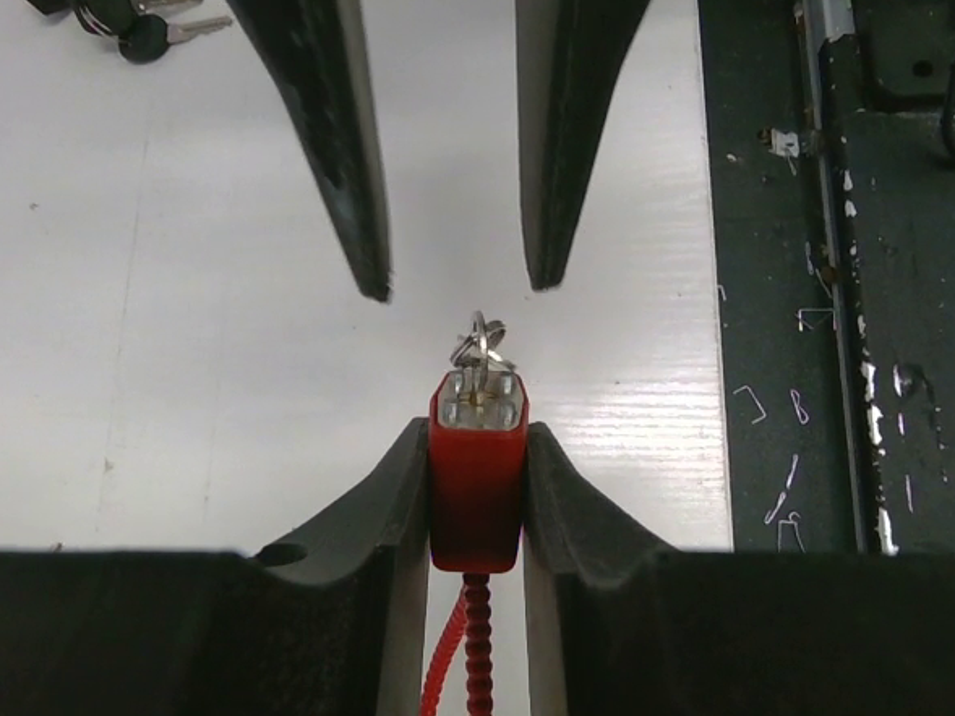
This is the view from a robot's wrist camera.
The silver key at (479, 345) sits 2.9 cm from the gripper's fingertips.
